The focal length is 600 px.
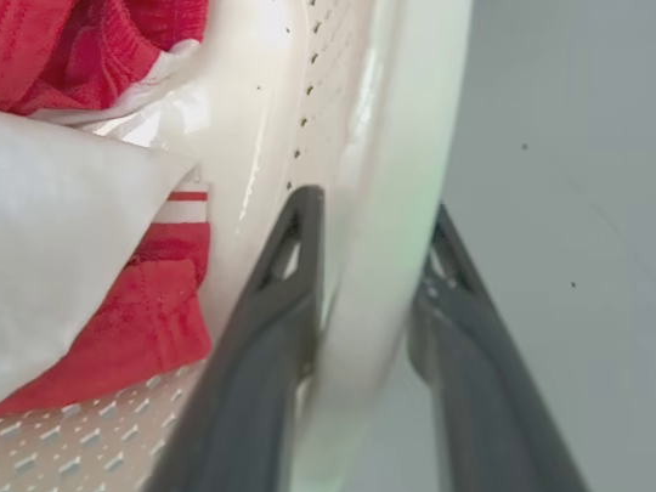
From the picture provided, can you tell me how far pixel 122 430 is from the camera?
213 mm

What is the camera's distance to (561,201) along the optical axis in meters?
0.265

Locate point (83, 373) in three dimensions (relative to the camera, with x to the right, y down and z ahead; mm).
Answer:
(-86, 44, 221)

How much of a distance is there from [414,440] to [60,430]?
0.441 feet

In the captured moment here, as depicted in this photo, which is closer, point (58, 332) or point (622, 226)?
point (58, 332)

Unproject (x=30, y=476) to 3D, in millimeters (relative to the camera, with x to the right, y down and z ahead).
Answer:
(-91, 70, 196)

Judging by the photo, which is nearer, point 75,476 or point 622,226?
point 75,476

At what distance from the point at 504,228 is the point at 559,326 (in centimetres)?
4.9

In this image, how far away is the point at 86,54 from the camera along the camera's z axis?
22.4 centimetres

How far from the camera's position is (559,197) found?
0.868ft

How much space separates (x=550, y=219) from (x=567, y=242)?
0.042ft

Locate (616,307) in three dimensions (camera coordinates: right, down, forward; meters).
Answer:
(0.128, 0.027, 0.268)

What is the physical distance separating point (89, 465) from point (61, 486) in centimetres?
1.0

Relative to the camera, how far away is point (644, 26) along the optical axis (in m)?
0.260

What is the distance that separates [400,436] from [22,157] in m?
0.178

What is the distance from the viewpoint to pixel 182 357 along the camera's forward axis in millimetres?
228

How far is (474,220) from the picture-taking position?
0.867ft

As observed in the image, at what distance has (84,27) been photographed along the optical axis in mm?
221

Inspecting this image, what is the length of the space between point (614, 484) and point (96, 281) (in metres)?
0.231

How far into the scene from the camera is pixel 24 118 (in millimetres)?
223
